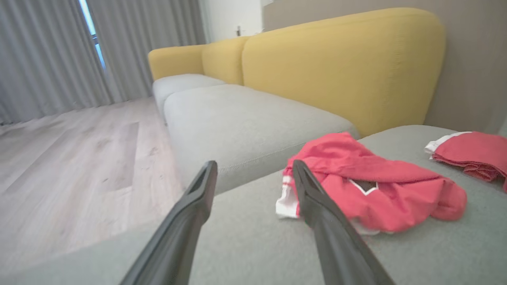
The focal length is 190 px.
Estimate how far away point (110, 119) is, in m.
2.107
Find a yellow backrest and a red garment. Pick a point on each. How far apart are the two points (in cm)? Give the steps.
Yellow backrest: at (353, 63), depth: about 66.0 cm
Red garment: at (414, 194), depth: about 20.8 cm
Difference in the image plane: about 38.9 cm
Depth difference = 66.0 - 20.8 = 45.2 cm
Distance = sqrt(difference in the image plane^2 + depth difference^2) = sqrt(38.9^2 + 45.2^2) = 59.6 cm
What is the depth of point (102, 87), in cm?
269.8
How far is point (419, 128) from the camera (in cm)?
53.5
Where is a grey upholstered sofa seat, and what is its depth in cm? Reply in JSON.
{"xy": [240, 127], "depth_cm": 60.6}
